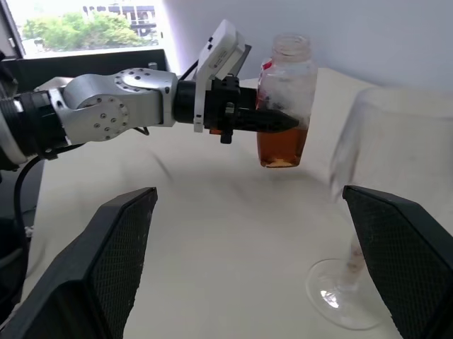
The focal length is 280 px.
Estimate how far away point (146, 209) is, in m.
0.092
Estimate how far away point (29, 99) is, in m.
0.284
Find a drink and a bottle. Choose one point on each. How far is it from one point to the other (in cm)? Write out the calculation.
Drink: pixel (280, 153), depth: about 37.4 cm
Bottle: pixel (287, 85), depth: about 30.6 cm
Difference in the image plane: about 7.2 cm
Depth difference = 37.4 - 30.6 = 6.8 cm
Total distance = sqrt(difference in the image plane^2 + depth difference^2) = sqrt(7.2^2 + 6.8^2) = 9.9 cm
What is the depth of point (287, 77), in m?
0.302
